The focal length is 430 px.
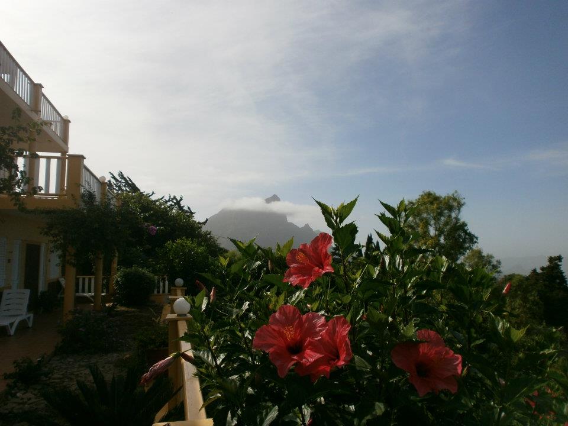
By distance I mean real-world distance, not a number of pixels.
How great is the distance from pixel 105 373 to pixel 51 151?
972 centimetres

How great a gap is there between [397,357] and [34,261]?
14.0 meters

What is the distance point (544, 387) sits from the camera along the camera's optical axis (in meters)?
1.04

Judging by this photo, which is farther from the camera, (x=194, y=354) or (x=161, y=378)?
(x=161, y=378)

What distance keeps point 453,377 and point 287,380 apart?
354 millimetres

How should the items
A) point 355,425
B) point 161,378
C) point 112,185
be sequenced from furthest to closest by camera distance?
point 112,185 → point 161,378 → point 355,425

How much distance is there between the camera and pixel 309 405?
0.98 metres

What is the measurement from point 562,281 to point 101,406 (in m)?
20.7

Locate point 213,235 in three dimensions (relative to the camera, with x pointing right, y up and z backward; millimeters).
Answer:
(-3305, -1037, -20266)

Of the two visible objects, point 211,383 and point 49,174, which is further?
point 49,174

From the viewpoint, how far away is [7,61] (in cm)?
987

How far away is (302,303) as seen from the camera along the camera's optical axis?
4.49 ft

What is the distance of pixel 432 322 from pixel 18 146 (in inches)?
597

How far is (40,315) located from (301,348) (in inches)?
519

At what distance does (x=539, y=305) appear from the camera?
9445 mm

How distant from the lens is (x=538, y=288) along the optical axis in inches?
425

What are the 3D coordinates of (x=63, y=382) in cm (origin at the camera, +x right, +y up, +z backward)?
(-322, -247, -632)

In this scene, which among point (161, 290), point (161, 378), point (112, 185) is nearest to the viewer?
point (161, 378)

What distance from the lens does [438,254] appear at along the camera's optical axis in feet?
4.22

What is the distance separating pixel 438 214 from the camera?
2591 centimetres

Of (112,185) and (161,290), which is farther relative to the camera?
(112,185)

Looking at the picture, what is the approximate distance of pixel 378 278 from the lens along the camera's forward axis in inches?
43.4

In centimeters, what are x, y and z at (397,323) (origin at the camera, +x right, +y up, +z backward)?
(27, -26, -104)
